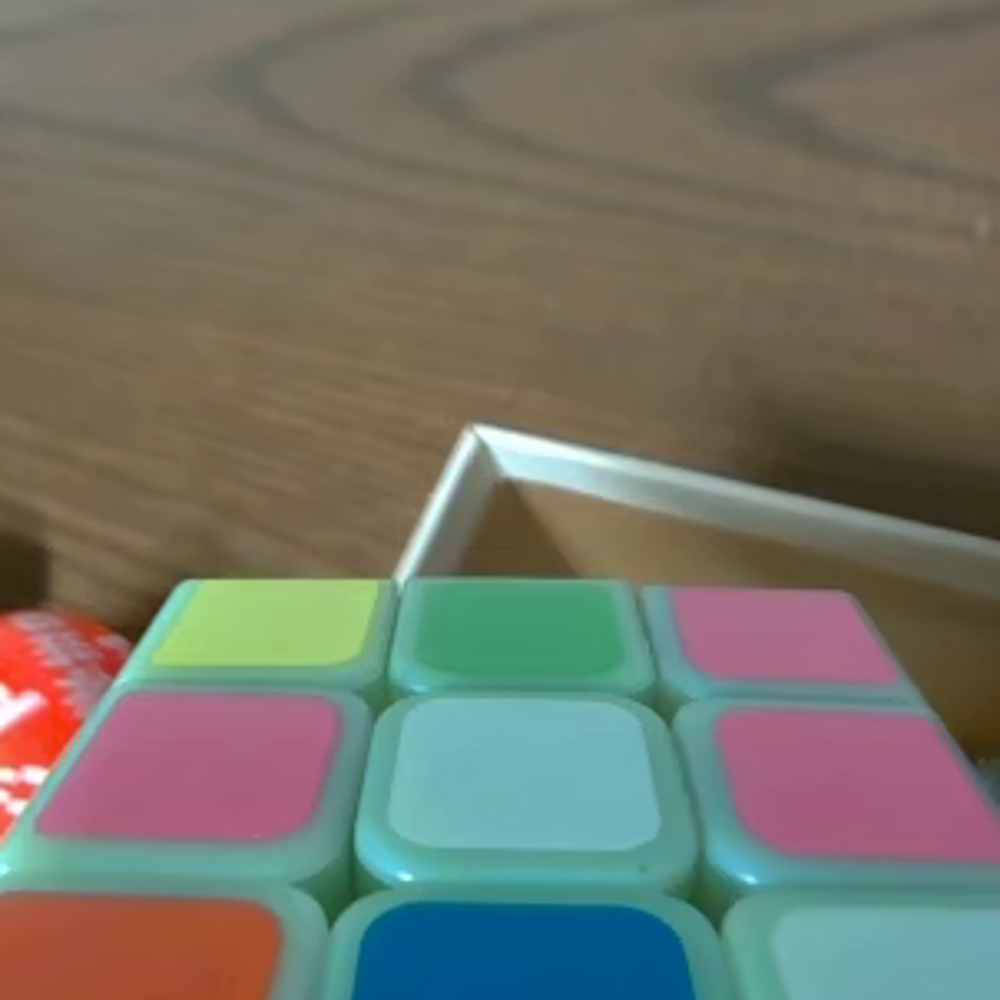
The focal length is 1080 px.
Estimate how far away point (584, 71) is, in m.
0.341
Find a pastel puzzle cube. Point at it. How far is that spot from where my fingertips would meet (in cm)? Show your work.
Where the fingertips would meet: at (511, 897), depth ~ 9.5 cm
Pastel puzzle cube: at (524, 822), depth ~ 7.3 cm
Forward = object depth - fingertip depth = 7.3 - 9.5 = -2.2 cm
Right of the fingertips ~ 0.1 cm
Down from the fingertips ~ -1.3 cm
Distance = sqrt(forward**2 + right**2 + down**2) = sqrt((-2.2)**2 + 0.1**2 + (-1.3)**2) = 2.6 cm
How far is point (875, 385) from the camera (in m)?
0.261
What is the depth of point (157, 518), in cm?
32.0
